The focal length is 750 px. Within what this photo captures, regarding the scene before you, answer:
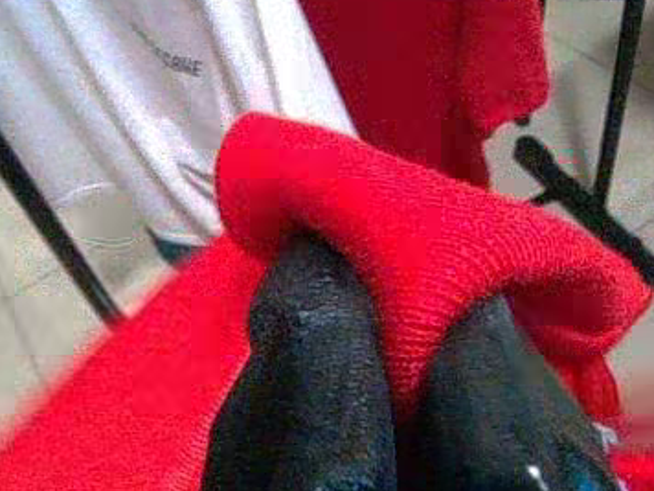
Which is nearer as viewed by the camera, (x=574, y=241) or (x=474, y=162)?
(x=574, y=241)

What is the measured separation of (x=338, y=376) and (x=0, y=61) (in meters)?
0.648

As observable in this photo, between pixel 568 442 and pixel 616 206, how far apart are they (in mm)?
1176

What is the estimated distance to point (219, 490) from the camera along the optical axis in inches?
2.40

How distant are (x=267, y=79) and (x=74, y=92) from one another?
219 mm

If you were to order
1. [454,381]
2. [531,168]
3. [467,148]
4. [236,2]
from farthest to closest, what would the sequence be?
[531,168] → [467,148] → [236,2] → [454,381]

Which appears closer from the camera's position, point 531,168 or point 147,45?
point 147,45

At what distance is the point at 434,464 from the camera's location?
6.4 centimetres

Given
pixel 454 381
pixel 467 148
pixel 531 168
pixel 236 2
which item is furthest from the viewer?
pixel 531 168

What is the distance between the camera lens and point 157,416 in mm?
116

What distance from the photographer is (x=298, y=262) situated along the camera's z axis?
0.075 meters

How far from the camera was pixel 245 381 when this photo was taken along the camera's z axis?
0.065m

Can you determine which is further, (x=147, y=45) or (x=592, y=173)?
(x=592, y=173)

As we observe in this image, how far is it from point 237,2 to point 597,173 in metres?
0.719

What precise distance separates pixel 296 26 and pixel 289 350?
0.452 metres

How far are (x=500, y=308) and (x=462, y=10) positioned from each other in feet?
1.776

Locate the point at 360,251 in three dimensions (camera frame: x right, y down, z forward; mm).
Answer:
(3, 0, 74)

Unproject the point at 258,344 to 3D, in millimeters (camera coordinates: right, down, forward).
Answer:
(-6, 9, 67)

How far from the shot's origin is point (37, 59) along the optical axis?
0.616m

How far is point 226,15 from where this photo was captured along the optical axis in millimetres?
477

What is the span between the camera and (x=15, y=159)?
62.4 centimetres

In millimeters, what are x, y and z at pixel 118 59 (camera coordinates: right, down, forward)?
(-167, -149, 594)

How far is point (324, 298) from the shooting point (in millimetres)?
68
